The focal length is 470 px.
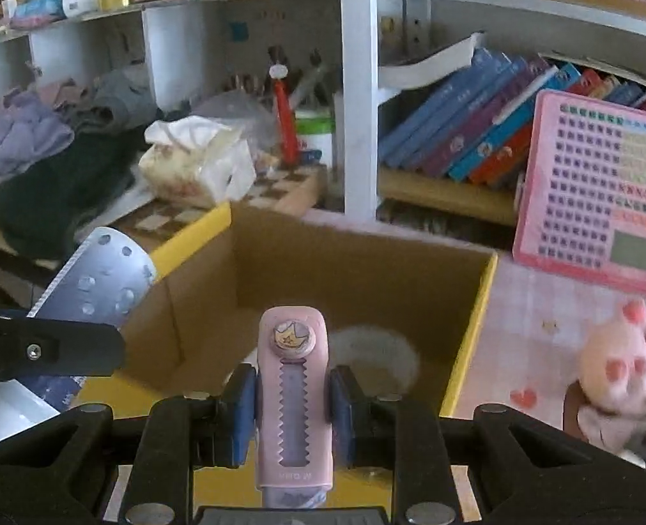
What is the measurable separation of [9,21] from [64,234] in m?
0.754

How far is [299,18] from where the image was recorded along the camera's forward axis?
0.847 meters

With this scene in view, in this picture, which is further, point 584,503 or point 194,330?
point 194,330

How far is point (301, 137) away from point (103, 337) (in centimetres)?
58.9

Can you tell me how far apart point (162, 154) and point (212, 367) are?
28.8cm

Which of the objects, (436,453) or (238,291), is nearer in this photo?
(436,453)

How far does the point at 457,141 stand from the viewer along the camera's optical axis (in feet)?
2.072

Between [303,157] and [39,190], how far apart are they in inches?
15.27

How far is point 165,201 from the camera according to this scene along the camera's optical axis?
0.592 m

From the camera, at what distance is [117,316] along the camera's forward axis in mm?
169

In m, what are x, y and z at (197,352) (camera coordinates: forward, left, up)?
(0.423, 0.114, -0.083)

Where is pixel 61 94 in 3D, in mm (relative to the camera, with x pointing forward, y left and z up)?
(730, 466, 305)

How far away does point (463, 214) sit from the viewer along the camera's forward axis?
0.669 metres

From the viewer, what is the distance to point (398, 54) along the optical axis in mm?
711

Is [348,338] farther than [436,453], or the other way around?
[348,338]

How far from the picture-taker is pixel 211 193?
0.539m

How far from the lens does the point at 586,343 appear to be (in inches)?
14.15

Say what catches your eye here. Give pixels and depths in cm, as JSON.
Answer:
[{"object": "pink utility knife", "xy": [293, 394], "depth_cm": 12.3}, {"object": "pink plush toy", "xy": [632, 362], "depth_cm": 31.6}, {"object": "pink keyboard toy", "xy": [632, 209], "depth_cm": 48.6}]
